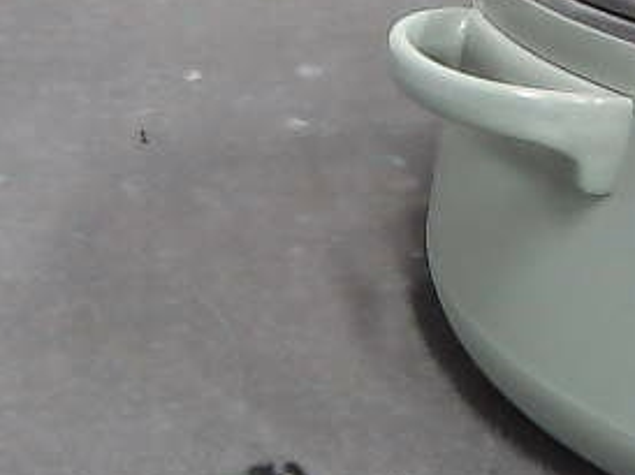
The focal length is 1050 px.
(1) distance from the spot at pixel (450, 455) to the spot at pixel (295, 346), in centimetres? Digits only.
Solution: 7.2
(2) Distance from camera: which is greater, the spot at pixel (450, 455) or the spot at pixel (622, 267)?
Solution: spot at pixel (450, 455)
(3) Along the viewing direction, how far away is the spot at pixel (295, 346), in centimetres? Digits only.
Solution: 36.1
(4) Quick sanity check: the spot at pixel (126, 390) more than 14 centimeters out from the camera? (Y/N)
Solution: Y
(5) Can you estimate how far the spot at pixel (191, 96) is from the spot at pixel (309, 378), in centimetres? Digits only.
Solution: 25.0
